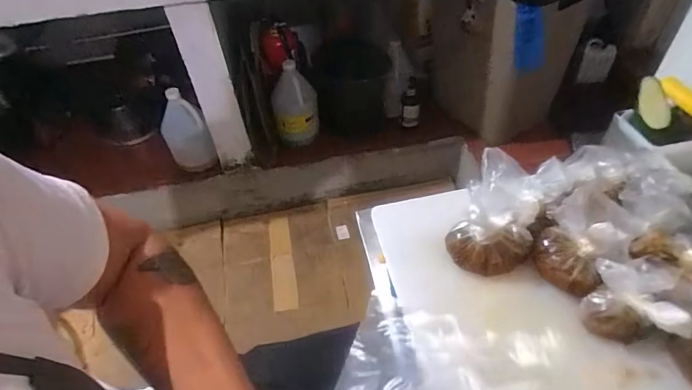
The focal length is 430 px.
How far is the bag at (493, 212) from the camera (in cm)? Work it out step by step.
Edge pixels: (517, 161), (468, 271)
True span ≈ 13.7 cm
Apparent span = √((517 − 468)² + (271 − 161)²) = 120 px
Depth = focal length × true span ÷ apparent span = 430 × 13.7 ÷ 120 = 49.1 cm
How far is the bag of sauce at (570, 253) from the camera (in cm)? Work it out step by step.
Edge pixels: (606, 185), (579, 297)
True span ≈ 12.0 cm
Apparent span = √((606 − 579)² + (297 − 185)²) = 115 px
Depth = focal length × true span ÷ apparent span = 430 × 12.0 ÷ 115 = 44.9 cm
